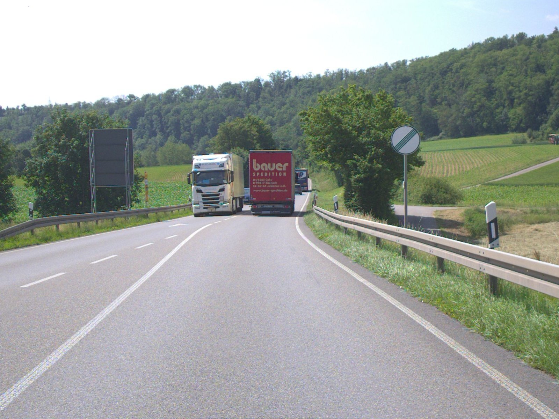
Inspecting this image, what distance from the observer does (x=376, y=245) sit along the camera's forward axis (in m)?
26.9

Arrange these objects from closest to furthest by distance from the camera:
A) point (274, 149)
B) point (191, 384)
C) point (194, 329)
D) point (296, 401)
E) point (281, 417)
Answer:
point (281, 417)
point (296, 401)
point (191, 384)
point (194, 329)
point (274, 149)

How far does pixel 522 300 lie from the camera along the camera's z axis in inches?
537

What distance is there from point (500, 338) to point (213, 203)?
214ft

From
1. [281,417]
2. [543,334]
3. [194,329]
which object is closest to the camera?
[281,417]

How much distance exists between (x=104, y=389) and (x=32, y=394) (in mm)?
546

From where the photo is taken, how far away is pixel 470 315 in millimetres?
13653

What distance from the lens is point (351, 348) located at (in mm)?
11297

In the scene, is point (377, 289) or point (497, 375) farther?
point (377, 289)

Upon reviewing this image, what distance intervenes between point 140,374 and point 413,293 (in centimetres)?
801

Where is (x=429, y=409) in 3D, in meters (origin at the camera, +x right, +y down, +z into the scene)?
(1.02, 1.34, 8.13)

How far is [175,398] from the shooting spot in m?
8.59

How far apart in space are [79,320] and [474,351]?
4.83 meters

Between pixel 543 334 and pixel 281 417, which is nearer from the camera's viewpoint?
pixel 281 417

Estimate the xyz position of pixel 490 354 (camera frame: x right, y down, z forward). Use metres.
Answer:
(1.91, 1.31, 10.83)

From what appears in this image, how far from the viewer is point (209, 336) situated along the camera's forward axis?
12254mm

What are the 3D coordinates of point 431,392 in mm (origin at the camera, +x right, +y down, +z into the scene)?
(1134, 1362, 8958)

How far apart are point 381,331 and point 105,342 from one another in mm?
2936

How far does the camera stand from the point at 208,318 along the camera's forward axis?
1385 centimetres

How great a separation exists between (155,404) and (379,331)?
4704 mm

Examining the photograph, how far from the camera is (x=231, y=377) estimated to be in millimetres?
9563

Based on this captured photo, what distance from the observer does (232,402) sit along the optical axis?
8.50 metres

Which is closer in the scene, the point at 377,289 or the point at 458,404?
the point at 458,404
